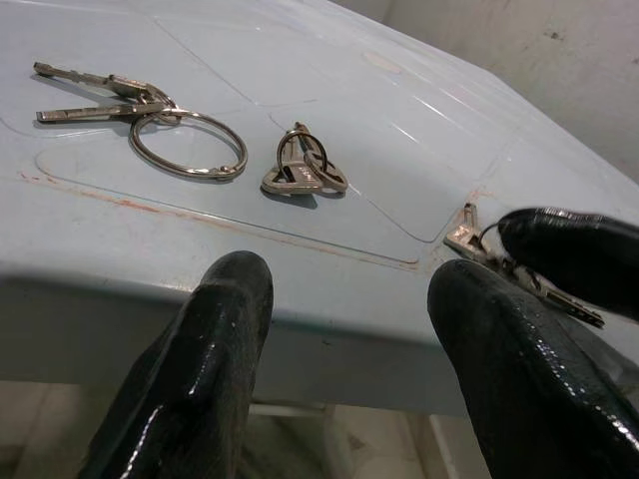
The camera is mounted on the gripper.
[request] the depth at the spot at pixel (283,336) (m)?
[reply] 0.111 metres
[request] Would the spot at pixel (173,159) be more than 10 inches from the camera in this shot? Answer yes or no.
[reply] no
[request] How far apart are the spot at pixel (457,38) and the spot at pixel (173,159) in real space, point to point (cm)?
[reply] 116.9 centimetres
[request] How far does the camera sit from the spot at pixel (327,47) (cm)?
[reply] 39.3 centimetres
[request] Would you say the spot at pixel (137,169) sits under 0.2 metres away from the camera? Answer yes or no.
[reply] yes
